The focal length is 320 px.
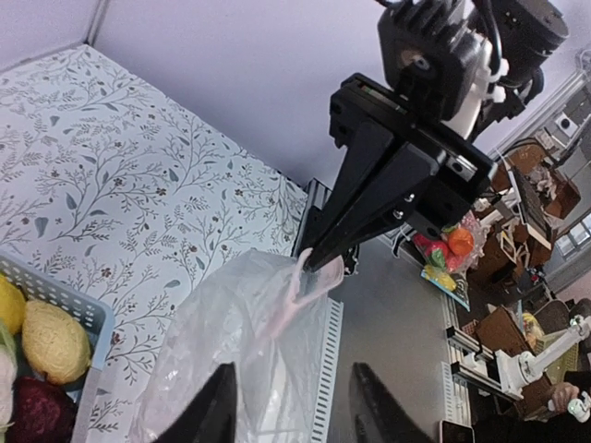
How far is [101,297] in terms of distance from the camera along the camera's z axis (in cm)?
33.3

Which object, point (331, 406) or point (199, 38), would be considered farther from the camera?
point (199, 38)

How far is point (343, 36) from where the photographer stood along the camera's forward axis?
0.581 meters

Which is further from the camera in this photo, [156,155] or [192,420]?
[156,155]

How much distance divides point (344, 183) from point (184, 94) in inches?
27.49

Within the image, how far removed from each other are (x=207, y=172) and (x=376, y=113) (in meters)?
0.485

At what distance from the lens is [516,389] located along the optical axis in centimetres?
70.4

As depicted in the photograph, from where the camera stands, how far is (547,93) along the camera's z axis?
21.06 inches

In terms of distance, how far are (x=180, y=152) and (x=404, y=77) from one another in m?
0.538

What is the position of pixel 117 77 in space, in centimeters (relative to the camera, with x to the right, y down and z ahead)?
(-40.1, -32.0, 59.9)

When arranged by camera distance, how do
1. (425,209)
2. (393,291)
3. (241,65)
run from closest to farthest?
(425,209) → (241,65) → (393,291)

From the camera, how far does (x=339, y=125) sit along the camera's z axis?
0.647 ft

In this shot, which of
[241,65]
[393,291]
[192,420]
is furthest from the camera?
[393,291]

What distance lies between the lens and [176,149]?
57.9cm

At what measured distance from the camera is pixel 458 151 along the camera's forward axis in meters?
0.148

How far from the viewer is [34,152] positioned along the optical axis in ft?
1.228

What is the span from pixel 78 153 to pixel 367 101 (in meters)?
0.479

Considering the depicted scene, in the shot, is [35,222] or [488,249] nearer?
[35,222]

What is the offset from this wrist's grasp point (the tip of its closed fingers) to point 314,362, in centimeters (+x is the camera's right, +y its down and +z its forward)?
(3.4, 17.7, 36.6)

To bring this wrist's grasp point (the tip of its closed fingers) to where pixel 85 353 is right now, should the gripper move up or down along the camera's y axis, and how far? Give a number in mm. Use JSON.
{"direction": "down", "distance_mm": 81}

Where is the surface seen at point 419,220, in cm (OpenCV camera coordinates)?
(8.0, 0.2, 18.7)

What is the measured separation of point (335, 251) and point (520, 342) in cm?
141.4

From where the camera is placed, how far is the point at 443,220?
0.588ft

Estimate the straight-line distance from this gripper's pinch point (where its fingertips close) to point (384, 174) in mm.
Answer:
99

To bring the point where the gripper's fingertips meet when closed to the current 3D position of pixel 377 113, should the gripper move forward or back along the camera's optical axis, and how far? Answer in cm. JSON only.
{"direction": "forward", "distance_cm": 6.0}

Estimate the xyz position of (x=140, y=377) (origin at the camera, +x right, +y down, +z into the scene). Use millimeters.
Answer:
(-176, 187, 304)

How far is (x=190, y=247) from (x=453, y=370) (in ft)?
2.218
